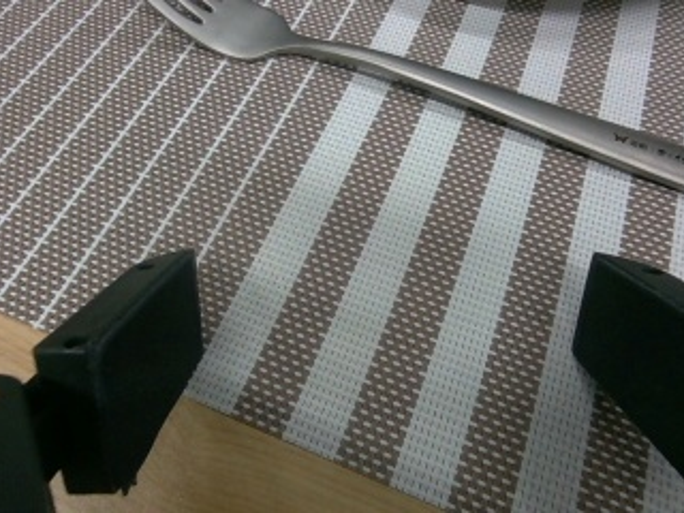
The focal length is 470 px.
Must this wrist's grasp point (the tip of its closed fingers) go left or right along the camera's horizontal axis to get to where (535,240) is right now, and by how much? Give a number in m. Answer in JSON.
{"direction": "right", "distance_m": 0.038}

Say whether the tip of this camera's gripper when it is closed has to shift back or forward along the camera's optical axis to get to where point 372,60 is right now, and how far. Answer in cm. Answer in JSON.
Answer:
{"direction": "forward", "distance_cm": 1.9}

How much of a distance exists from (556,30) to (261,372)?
13.3 centimetres

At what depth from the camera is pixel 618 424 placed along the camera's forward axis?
0.09 meters

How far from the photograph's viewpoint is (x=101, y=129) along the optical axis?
127 mm

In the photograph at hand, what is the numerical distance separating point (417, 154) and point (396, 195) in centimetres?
1.4

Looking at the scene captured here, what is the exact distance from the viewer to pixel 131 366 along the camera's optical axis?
6.5 cm

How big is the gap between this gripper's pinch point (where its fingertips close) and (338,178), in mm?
29

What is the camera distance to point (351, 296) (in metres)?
0.11

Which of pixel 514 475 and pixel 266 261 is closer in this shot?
pixel 514 475

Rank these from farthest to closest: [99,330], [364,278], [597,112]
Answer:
[597,112]
[364,278]
[99,330]

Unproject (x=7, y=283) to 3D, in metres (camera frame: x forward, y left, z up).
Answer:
(0.108, 0.079, -0.006)

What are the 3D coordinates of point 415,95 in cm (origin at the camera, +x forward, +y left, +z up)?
(13.2, -2.1, 4.6)

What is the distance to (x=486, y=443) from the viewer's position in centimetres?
9.2

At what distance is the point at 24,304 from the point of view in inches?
4.16

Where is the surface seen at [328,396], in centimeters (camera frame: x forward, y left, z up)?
(9.7, 0.3, -2.9)

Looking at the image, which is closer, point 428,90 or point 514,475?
point 514,475

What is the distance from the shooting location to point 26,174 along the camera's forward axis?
12.1 cm

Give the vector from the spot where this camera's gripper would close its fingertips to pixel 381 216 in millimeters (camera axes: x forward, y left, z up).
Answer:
(2, -1, 16)

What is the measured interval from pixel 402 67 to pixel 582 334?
0.08 metres

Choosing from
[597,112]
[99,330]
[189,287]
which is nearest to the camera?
[99,330]

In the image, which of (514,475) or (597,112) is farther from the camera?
(597,112)

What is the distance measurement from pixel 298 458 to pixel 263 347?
0.02 metres

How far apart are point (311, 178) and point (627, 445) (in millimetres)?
91

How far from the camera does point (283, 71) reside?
13.6 cm

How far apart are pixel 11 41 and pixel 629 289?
17.9 centimetres

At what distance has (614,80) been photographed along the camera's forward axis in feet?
0.44
